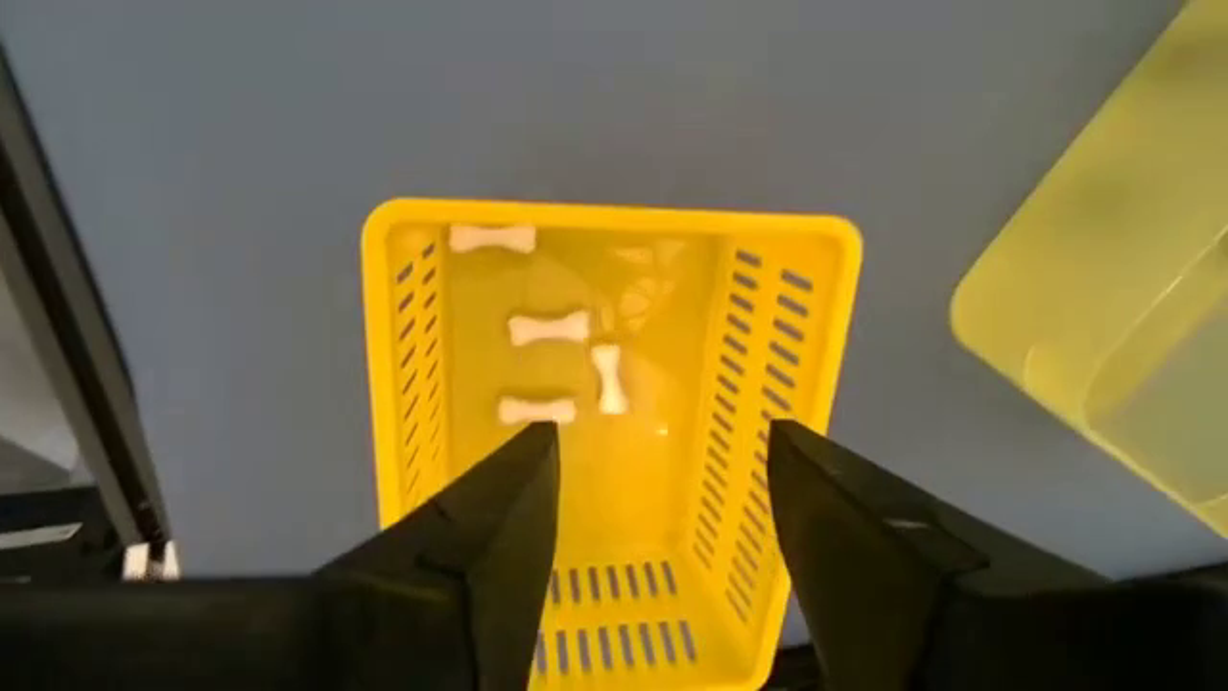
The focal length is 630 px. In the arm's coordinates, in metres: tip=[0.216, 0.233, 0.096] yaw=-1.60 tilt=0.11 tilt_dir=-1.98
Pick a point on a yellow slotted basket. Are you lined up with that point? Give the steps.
Yellow slotted basket: at (605, 346)
Spot straight below the gripper: (613, 281)
Offset right in the image ~ -0.002 m
Offset up in the image ~ -0.021 m
Image right, in the arm's axes = (cos(yaw), sin(yaw)) = (cos(-1.60), sin(-1.60)) = (-0.029, -1.000)
Image up, in the arm's axes = (-sin(yaw), cos(yaw)) = (1.000, -0.029)
Move = offset right * image right + offset up * image up = -0.002 * (-0.029, -1.000) + (-0.021) * (1.000, -0.029) = (-0.021, 0.003) m
Target = tip + move = (0.216, 0.233) + (-0.021, 0.003) = (0.195, 0.236) m
Distance to move = sqrt((-0.021)**2 + 0.003**2) = 0.021 m
Lined up (within 0.02 m)? 0.021 >= 0.02, so no
